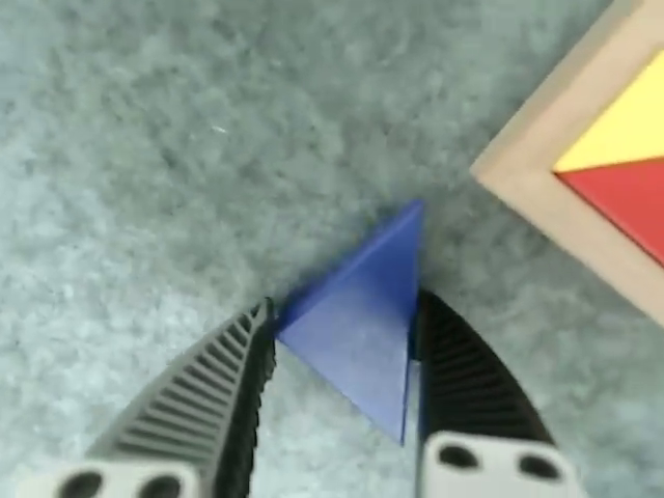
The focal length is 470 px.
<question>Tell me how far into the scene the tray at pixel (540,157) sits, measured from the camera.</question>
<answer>approx. 9.2 cm</answer>
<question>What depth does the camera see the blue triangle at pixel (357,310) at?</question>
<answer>approx. 10.4 cm</answer>
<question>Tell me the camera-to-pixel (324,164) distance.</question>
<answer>approx. 9.8 cm</answer>
